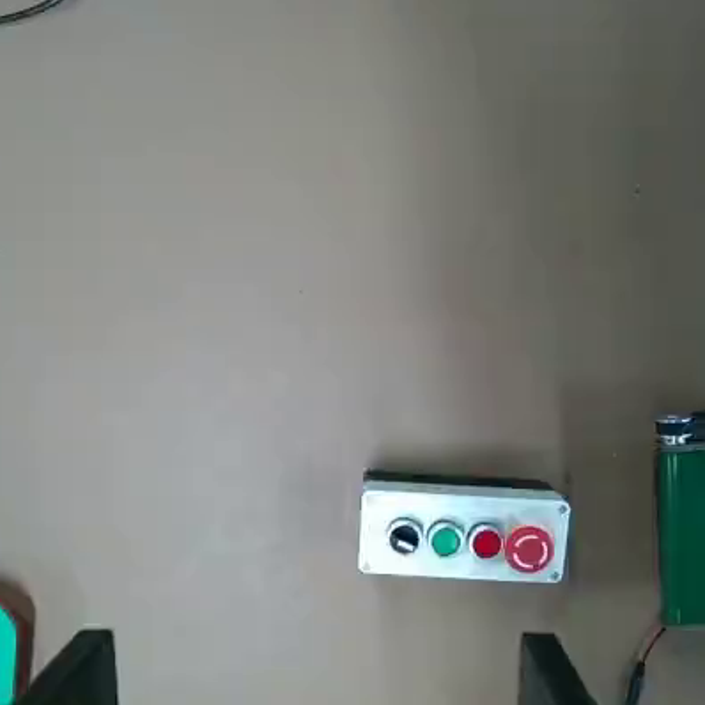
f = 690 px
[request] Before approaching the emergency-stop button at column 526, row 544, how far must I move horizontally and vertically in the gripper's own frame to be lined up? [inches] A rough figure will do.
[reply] Right by 5 inches, then down by 4 inches.
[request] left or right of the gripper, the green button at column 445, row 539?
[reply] Right.
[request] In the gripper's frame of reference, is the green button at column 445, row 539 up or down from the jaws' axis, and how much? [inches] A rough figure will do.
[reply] Down by 4 inches.
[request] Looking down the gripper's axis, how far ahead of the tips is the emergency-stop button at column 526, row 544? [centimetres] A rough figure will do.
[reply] 38 centimetres.
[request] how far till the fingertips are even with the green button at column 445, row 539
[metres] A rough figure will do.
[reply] 0.39 metres.
